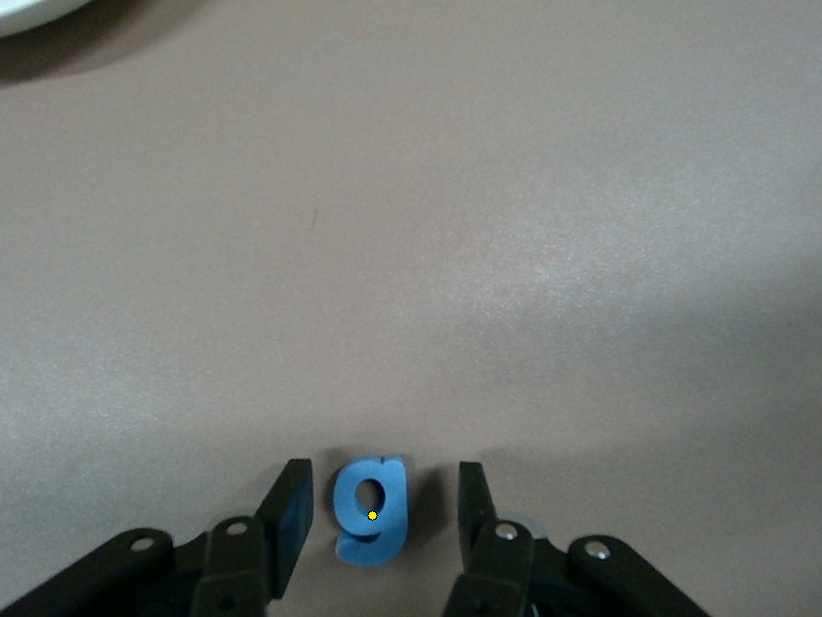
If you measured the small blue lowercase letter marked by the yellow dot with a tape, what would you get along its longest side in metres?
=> 0.034
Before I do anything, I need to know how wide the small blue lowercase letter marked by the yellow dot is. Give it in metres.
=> 0.024
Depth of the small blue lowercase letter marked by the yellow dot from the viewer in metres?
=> 0.162
